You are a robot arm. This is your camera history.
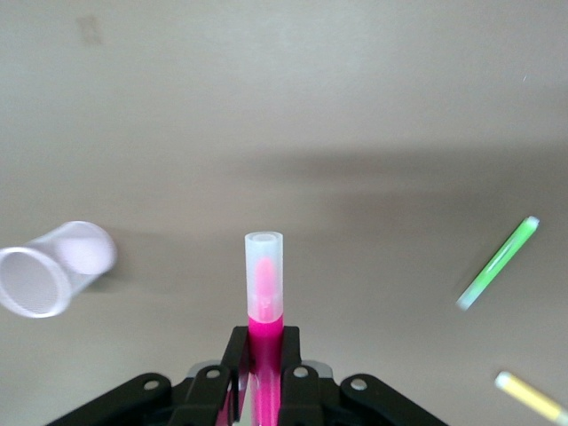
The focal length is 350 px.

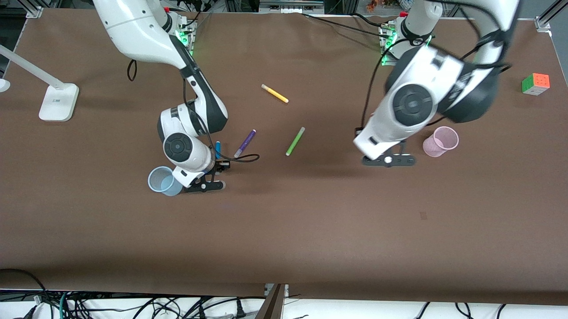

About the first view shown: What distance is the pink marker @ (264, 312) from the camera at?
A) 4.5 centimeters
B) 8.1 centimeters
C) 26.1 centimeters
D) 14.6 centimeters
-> D
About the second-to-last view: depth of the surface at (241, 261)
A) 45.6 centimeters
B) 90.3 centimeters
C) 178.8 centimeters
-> A
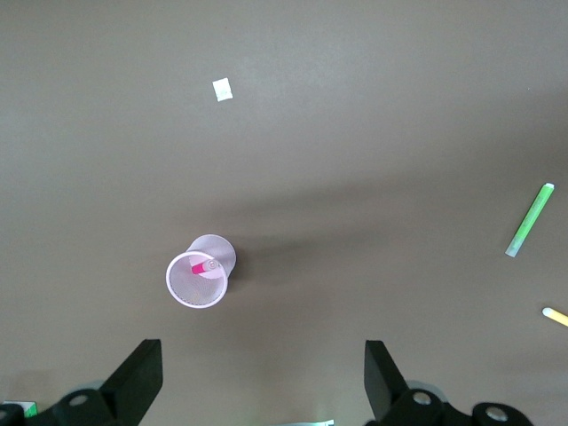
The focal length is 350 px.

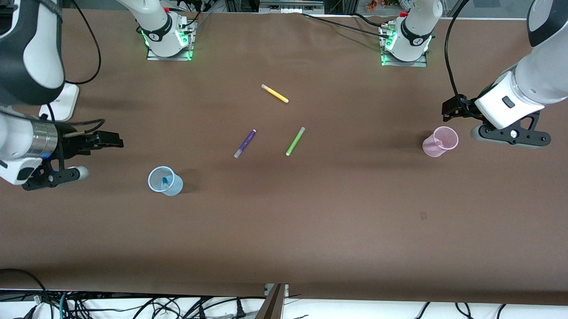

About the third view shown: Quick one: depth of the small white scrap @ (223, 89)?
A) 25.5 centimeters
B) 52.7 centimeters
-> B
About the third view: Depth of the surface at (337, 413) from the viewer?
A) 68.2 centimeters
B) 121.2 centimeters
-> A
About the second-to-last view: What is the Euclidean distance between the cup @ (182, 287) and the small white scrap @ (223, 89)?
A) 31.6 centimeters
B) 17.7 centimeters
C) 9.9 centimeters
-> A
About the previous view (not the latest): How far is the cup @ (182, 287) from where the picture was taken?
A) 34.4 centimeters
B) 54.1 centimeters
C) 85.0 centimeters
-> B
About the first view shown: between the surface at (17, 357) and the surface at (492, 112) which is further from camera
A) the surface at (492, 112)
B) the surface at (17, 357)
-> B
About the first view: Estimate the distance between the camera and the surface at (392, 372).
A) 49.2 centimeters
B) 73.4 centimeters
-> A
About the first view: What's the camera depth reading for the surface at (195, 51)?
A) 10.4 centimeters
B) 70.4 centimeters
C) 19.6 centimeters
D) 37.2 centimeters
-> D
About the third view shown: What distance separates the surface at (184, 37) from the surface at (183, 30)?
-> 1.0 centimeters
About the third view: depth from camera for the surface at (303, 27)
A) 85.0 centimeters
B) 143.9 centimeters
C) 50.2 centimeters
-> C
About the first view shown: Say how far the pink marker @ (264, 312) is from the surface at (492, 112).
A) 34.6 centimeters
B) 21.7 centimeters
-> A
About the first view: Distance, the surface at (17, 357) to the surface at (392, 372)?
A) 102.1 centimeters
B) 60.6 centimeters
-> B
